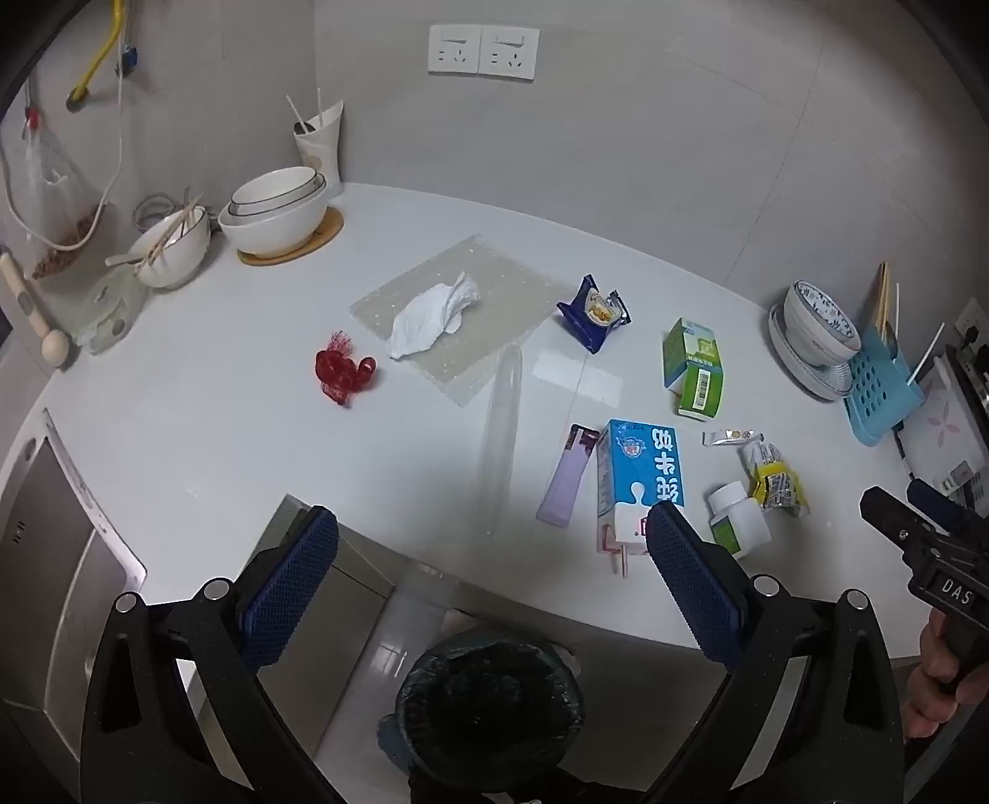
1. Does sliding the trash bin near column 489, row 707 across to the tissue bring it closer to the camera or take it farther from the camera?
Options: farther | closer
closer
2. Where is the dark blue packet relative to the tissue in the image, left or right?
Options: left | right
right
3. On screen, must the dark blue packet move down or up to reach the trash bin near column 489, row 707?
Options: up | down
down
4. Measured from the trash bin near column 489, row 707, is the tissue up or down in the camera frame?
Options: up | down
up
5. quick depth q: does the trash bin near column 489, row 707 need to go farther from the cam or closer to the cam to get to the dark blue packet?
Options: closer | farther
closer
